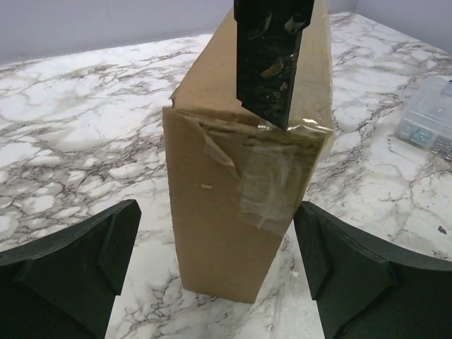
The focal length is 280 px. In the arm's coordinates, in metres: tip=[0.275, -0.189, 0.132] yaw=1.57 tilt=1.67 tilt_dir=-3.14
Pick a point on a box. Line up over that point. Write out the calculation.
Box: at (241, 172)
Going straight down, the gripper lands at: (215, 208)
Error right in the picture ≈ 0.011 m
Error up in the picture ≈ -0.010 m, after correcting for the viewing angle (in raw pixels, the point is above the landing spot)
Picture right, in the arm's axes = (cos(yaw), sin(yaw)) = (cos(1.57), sin(1.57)) = (0.001, 1.000)
Picture up, in the arm's axes = (-sin(yaw), cos(yaw)) = (-1.000, 0.001)
Move = error right × picture right + error up × picture up = 0.011 × (0.001, 1.000) + (-0.010) × (-1.000, 0.001) = (0.010, 0.011) m
Goal = tip + move = (0.275, -0.189) + (0.010, 0.011) = (0.285, -0.178) m
Distance to move = √(0.010² + 0.011²) = 0.015 m
Lined up to begin with (within 0.02 m)? 0.015 < 0.02, so yes
